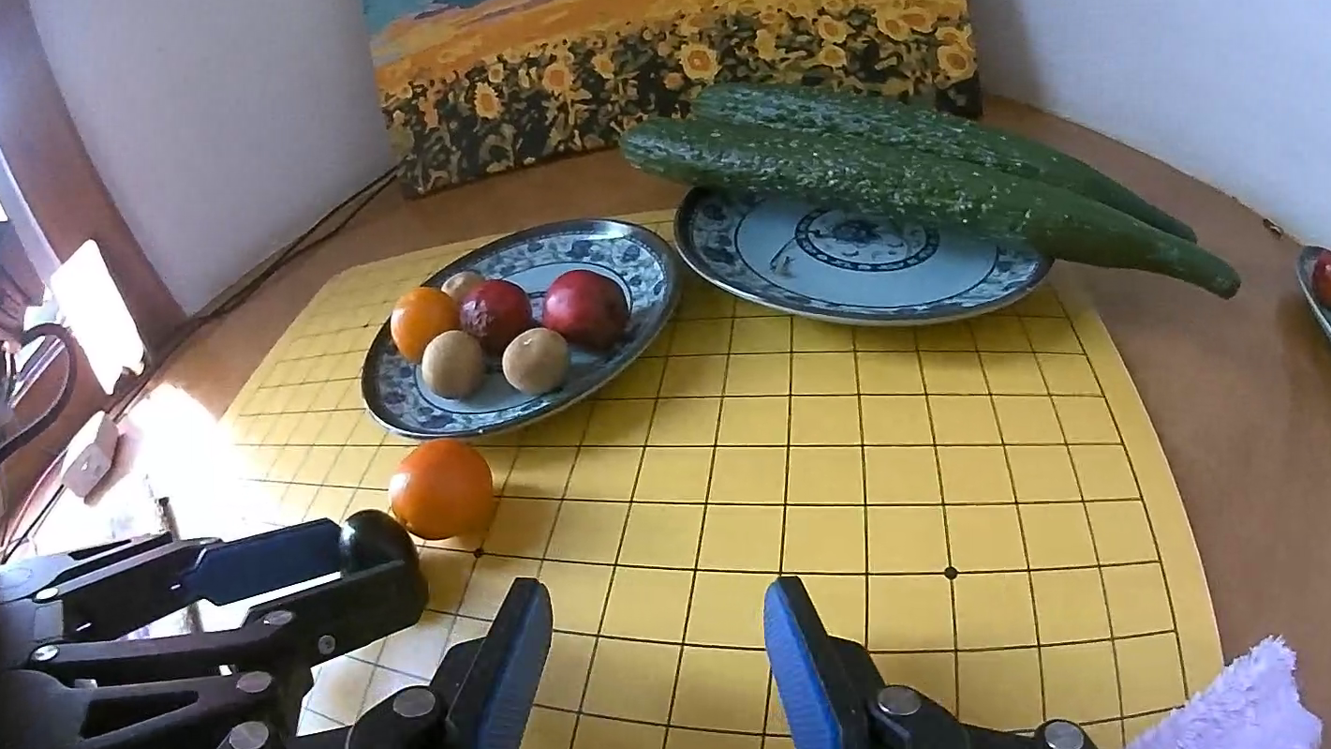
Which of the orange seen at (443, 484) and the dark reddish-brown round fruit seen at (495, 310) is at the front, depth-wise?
The orange is nearer.
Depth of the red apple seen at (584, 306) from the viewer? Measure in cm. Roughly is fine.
Roughly 20 cm.
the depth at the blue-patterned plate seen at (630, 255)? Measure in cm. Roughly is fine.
About 26 cm.
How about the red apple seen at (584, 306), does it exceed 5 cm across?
no
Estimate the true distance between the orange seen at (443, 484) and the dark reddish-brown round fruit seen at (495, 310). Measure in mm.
That's roughly 82 mm.
